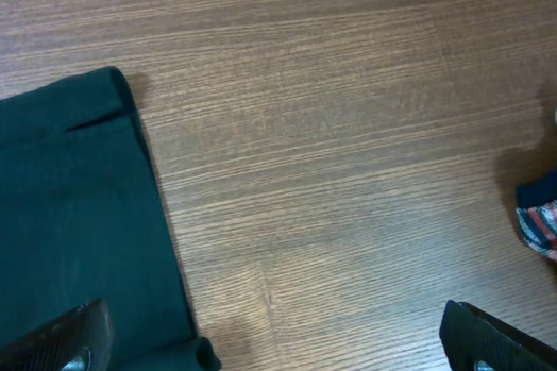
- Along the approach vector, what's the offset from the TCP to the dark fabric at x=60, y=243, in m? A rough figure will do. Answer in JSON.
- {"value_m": 0.12}
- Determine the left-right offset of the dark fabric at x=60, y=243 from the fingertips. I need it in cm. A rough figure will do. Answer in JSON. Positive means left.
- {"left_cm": 15}
